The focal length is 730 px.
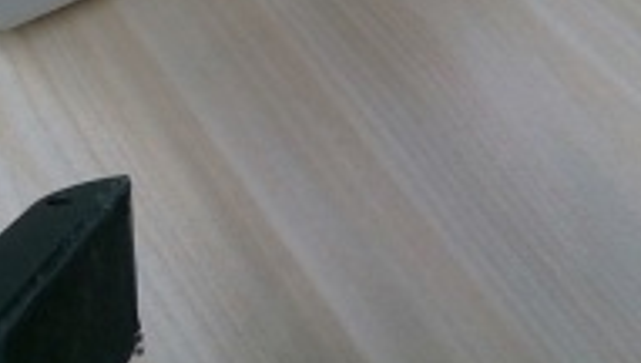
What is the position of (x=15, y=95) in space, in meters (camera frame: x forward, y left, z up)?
(0.170, 0.071, 0.020)

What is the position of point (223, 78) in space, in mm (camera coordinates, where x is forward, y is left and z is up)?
(170, 23, 24)

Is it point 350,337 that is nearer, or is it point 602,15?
point 350,337

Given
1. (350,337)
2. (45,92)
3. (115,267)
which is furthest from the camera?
(45,92)

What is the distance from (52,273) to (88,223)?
0.036ft

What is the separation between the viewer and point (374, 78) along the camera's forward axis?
0.556 feet

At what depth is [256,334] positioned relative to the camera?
14.9cm

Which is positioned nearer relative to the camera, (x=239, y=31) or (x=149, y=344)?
(x=149, y=344)

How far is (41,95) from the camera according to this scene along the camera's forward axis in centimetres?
16.9

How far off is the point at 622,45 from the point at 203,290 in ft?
0.369

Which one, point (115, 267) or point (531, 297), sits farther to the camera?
point (531, 297)

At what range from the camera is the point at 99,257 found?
0.086 m

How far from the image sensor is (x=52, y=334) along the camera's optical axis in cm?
7.4

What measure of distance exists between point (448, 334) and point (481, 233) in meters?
0.023

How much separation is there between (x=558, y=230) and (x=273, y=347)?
0.215ft

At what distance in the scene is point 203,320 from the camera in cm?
15.1

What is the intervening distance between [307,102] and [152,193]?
0.132ft

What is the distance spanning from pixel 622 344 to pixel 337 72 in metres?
0.085

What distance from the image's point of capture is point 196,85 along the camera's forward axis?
170mm

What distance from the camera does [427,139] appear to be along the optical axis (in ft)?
0.537

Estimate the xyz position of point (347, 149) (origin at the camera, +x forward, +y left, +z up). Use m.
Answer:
(0.163, -0.006, 0.007)

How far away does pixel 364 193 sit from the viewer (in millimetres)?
160

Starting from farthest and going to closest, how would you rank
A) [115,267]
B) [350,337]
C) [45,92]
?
1. [45,92]
2. [350,337]
3. [115,267]
